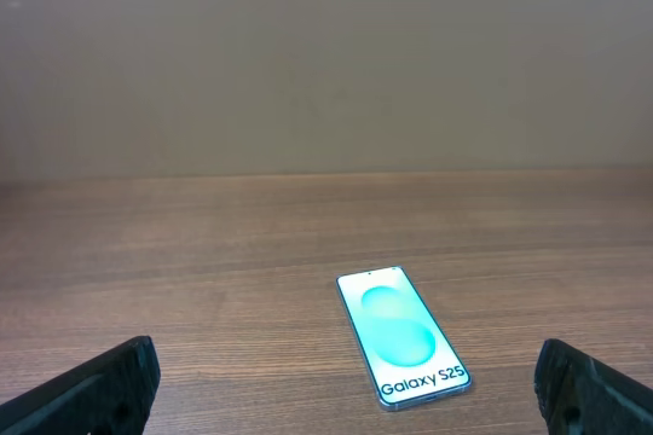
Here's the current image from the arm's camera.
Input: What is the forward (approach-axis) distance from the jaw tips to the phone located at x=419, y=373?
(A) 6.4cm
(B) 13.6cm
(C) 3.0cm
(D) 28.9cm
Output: (B)
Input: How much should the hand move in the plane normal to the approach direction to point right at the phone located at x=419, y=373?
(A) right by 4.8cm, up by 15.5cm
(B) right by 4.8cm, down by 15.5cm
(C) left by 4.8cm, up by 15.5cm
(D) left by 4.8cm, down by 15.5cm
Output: (B)
